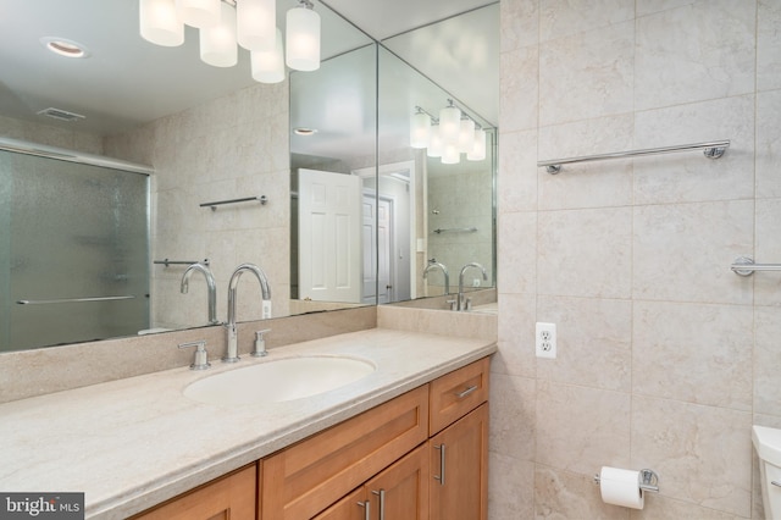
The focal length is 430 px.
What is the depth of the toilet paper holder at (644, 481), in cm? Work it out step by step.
Edge pixels: (594, 475), (658, 483)
Actual span ~ 22.4 cm
Span in the image = sqrt((658 - 594)**2 + (483 - 475)**2) = 64 px
Distance = focal length * actual span / span in the image = 430 * 22.4 / 64 = 150.5 cm
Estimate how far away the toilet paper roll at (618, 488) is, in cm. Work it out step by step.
Edge pixels: (599, 492), (643, 492)
Actual span ~ 14.8 cm
Span in the image = 643 - 599 = 44 px
Distance = focal length * actual span / span in the image = 430 * 14.8 / 44 = 144.6 cm
